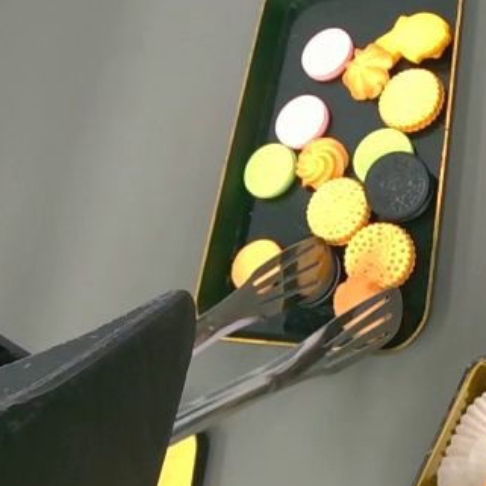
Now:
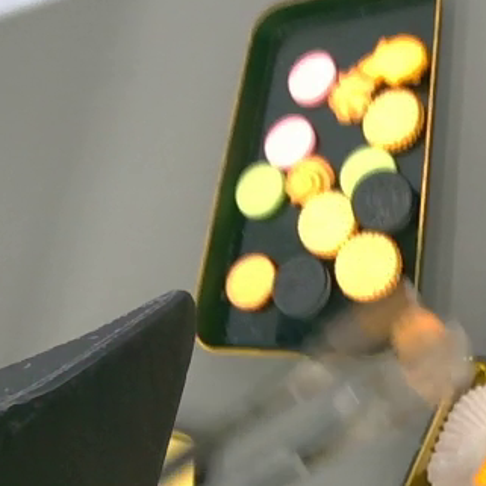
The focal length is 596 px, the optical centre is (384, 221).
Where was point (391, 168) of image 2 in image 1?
[407, 151]
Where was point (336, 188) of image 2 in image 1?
[349, 171]
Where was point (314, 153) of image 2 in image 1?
[327, 132]
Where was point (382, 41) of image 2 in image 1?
[402, 15]
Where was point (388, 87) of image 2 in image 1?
[407, 63]
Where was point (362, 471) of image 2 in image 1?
[368, 470]
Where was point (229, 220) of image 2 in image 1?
[236, 201]
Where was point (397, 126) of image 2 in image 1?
[415, 106]
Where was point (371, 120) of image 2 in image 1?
[388, 99]
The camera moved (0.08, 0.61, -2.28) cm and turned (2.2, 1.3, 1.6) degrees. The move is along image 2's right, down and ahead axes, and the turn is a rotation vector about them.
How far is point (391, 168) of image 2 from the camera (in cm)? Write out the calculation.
Same point in image 1: (407, 151)
Lens distortion: small
With the camera's turn undone = (407, 151) rotated by (-2.2, -1.3, -1.6) degrees = (392, 174)
Parallax in y = 174 − 168 = 6 px, too small to triangulate
Depth by eye ≈ 43.3 cm
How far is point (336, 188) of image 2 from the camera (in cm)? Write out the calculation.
Same point in image 1: (349, 171)
Lens distortion: small
With the camera's turn undone = (349, 171) rotated by (-2.2, -1.3, -1.6) degrees = (334, 195)
Parallax in y = 195 − 188 = 7 px, too small to triangulate
Depth by eye ≈ 45.6 cm
